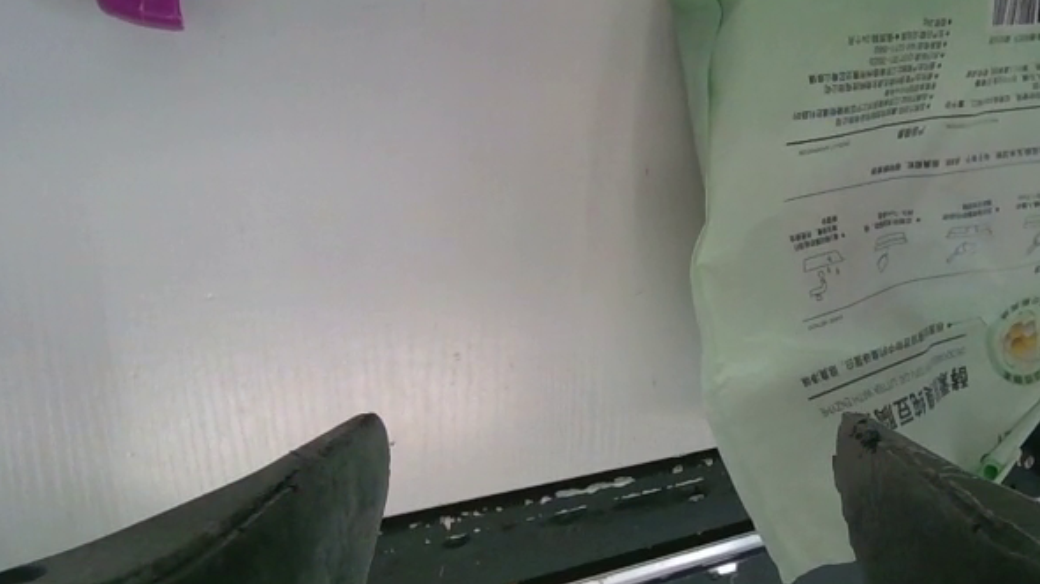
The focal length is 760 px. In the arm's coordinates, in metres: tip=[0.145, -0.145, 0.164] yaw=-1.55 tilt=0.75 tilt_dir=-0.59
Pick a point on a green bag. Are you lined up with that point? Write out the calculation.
Green bag: at (901, 37)
Spot straight below the gripper: (413, 282)
Gap right in the image ~ 0.189 m
Gap up in the image ~ 0.089 m
Image right, in the arm's axes = (cos(yaw), sin(yaw)) = (cos(-1.55), sin(-1.55)) = (0.021, -1.000)
Image up, in the arm's axes = (-sin(yaw), cos(yaw)) = (1.000, 0.021)
Move = gap right * image right + gap up * image up = 0.189 * (0.021, -1.000) + 0.089 * (1.000, 0.021) = (0.093, -0.187) m
Goal = tip + move = (0.145, -0.145) + (0.093, -0.187) = (0.238, -0.332) m
Length of the move = sqrt(0.093**2 + (-0.187)**2) = 0.209 m
Lined up (within 0.02 m)? 0.209 >= 0.02, so no
